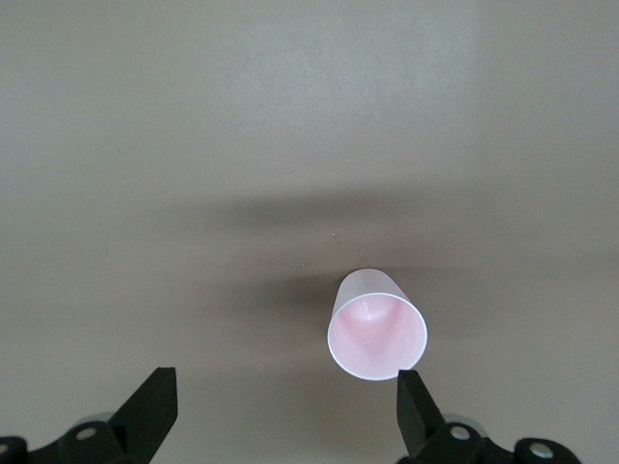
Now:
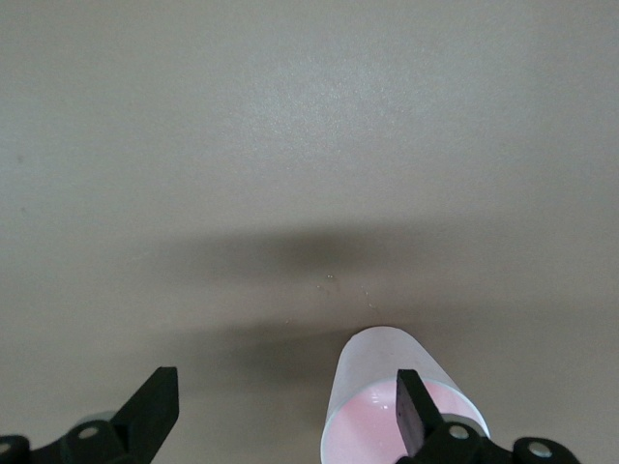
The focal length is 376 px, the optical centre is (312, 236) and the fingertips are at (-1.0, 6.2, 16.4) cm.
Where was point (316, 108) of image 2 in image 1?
[312, 95]
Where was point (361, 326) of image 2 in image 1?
[353, 268]
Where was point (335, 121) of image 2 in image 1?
[328, 105]
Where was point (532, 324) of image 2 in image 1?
[478, 265]
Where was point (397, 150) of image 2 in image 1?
[378, 129]
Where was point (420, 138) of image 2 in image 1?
[396, 121]
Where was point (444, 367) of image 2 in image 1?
[412, 297]
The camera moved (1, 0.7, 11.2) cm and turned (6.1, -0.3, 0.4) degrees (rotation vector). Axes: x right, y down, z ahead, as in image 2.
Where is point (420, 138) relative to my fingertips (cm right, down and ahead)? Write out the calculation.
Match in image 1: (396, 121)
Lens distortion: small
With the camera's turn undone = (396, 121) rotated by (-6.1, 0.3, -0.4) degrees = (395, 163)
Parallax in x = 395 - 420 = -25 px
Pixels from centre = 395 - 312 = 83 px
Depth = (focal length * move right - pixels from centre * move ahead) / parallax = (376 * 1 - 83 * 11.2) / (-25) = (376 - 929.6) / (-25) = -553.6 / (-25) = 22.1 cm
Right of the camera = (x - centre x) * depth / focal length = (420 - 312) * 22.1 / 376 = 6.3 cm
Down from the camera = (y - centre y) * depth / focal length = (138 - 236) * 22.1 / 376 = -5.8 cm
Offset = (right, down, depth) - fingertips = (6.3, -5.8, 22.1) - (-1.0, 6.2, 16.4) = (7.3, -12.0, 5.7) cm
Between the fingers? no
